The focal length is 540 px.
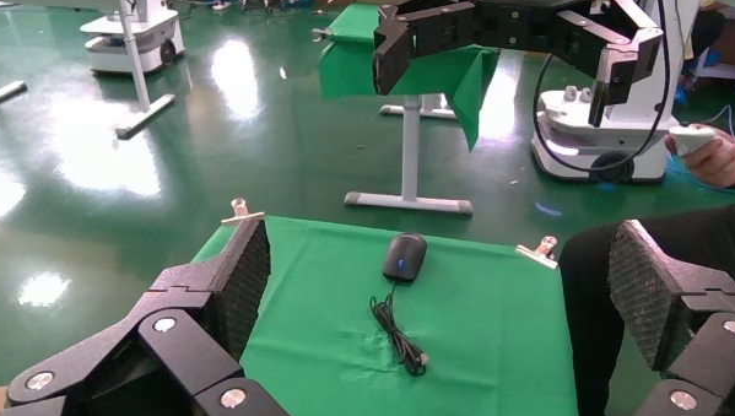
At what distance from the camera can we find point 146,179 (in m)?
2.592

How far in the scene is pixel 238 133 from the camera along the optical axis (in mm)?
3005

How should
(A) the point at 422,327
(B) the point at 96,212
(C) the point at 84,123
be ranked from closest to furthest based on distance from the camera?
(A) the point at 422,327, (B) the point at 96,212, (C) the point at 84,123

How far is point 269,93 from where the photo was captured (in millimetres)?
3463

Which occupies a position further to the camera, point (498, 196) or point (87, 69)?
point (87, 69)

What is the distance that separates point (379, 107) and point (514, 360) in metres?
2.766

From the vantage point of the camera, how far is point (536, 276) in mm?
852

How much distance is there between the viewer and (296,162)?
2746mm

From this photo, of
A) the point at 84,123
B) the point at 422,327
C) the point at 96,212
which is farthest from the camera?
the point at 84,123

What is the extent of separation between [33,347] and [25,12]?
4.137m

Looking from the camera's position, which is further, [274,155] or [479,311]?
[274,155]

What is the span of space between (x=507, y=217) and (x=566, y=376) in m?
1.700

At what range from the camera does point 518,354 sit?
0.722 metres

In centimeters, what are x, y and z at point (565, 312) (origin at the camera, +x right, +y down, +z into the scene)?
(30.0, 15.8, 78.8)

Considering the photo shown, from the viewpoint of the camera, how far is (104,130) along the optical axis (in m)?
3.008

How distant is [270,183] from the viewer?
2.582 meters

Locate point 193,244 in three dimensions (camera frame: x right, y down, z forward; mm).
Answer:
(-691, 148, 2190)

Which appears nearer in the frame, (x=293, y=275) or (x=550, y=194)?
(x=293, y=275)

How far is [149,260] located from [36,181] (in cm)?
89.8

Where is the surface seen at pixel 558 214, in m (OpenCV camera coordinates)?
(0.872, 0.028, 2.369)

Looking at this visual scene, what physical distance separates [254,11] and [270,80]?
1.740 meters

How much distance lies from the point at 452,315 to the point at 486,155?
2.134m

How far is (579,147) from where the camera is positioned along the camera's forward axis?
2.551 m
